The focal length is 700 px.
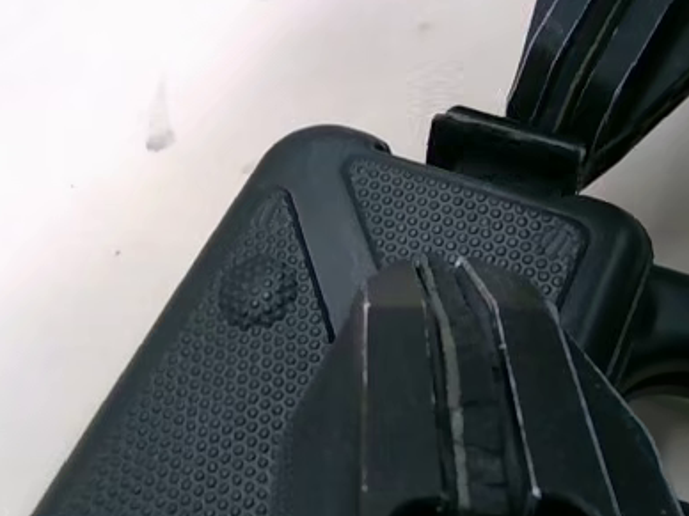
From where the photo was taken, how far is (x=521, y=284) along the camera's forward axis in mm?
81

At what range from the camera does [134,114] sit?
0.670 ft

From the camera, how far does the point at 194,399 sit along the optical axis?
10.5 cm

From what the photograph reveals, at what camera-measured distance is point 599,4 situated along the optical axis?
0.116 m

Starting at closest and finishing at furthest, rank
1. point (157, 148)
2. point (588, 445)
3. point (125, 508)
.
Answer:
point (588, 445), point (125, 508), point (157, 148)

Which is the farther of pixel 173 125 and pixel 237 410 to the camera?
pixel 173 125

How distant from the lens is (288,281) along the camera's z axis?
11.0 cm

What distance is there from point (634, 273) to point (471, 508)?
0.059 metres

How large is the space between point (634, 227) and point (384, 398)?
5.9 cm

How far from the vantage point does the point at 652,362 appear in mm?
103

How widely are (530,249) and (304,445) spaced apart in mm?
54

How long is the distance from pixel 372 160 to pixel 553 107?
0.110 ft

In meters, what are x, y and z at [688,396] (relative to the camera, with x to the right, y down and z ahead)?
(0.056, 0.022, 0.107)

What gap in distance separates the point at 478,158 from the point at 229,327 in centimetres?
5.1

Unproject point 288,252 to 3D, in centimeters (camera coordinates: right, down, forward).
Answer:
(-0.9, -0.1, 11.2)

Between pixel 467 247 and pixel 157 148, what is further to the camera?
pixel 157 148

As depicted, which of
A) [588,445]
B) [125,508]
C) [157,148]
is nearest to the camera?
[588,445]

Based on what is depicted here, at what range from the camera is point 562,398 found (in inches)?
2.42

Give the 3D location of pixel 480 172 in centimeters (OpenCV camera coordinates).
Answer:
(2.4, -1.5, 12.2)

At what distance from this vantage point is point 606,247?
99 millimetres

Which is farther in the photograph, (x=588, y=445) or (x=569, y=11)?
(x=569, y=11)

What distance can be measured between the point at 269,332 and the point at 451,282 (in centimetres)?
3.4

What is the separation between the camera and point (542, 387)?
0.062 m
